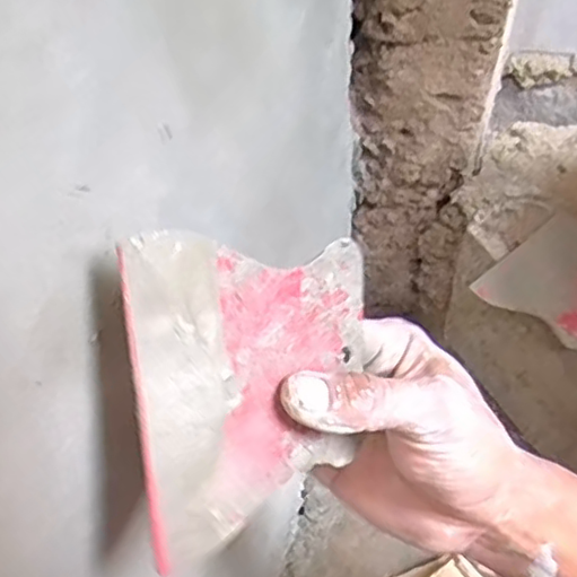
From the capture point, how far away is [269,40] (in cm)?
41.3

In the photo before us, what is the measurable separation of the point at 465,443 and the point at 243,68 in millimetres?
221

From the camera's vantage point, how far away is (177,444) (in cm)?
24.8

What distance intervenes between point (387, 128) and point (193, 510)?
0.494 m

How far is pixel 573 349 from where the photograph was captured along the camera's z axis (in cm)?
60.6

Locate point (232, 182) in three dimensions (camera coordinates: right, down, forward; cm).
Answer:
(-3.0, -5.6, 38.3)

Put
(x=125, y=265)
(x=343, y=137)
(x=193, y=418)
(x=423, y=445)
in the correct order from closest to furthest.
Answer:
(x=125, y=265)
(x=193, y=418)
(x=423, y=445)
(x=343, y=137)

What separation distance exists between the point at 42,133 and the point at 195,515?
0.145 metres

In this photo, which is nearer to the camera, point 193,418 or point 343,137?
point 193,418

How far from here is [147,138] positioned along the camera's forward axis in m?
0.277

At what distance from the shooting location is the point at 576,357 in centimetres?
61.5

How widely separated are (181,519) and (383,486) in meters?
0.109

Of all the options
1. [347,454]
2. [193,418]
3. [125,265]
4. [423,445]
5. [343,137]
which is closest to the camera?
[125,265]

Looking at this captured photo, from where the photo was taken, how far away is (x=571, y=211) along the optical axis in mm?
676

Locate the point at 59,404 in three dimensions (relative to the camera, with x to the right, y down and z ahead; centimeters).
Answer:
(-7.8, 3.9, 23.5)

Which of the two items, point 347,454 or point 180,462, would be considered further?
point 347,454

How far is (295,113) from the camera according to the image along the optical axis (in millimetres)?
486

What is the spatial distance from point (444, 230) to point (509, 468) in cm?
46.5

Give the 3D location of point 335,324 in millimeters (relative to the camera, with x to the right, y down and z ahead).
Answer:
(20, 15, 294)

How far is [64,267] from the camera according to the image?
224mm

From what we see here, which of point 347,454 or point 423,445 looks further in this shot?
point 347,454

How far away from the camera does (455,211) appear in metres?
0.721

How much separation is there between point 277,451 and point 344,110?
0.434 meters
